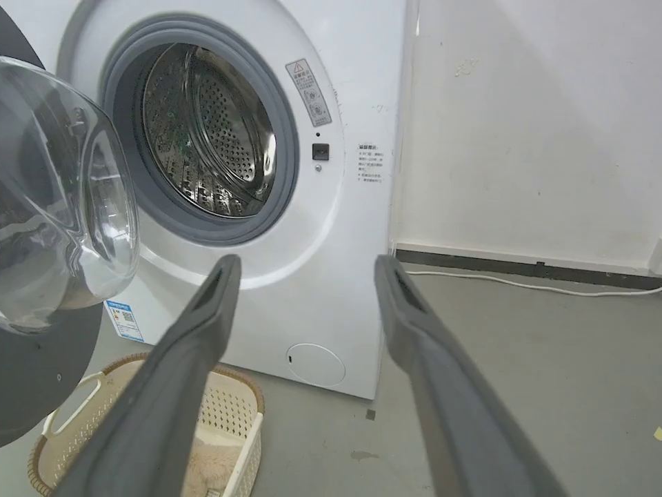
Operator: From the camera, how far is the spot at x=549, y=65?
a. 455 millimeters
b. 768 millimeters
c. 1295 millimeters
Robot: b. 768 millimeters
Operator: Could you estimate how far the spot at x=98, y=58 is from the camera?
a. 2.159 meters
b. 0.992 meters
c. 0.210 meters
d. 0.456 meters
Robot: d. 0.456 meters
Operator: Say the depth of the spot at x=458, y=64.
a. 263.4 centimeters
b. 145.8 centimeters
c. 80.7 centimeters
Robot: c. 80.7 centimeters
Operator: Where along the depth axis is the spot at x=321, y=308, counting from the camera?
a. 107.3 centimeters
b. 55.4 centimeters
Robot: b. 55.4 centimeters
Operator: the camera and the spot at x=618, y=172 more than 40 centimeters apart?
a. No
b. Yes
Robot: b. Yes
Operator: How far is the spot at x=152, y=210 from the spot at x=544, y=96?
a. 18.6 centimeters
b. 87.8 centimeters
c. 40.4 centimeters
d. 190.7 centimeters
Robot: b. 87.8 centimeters
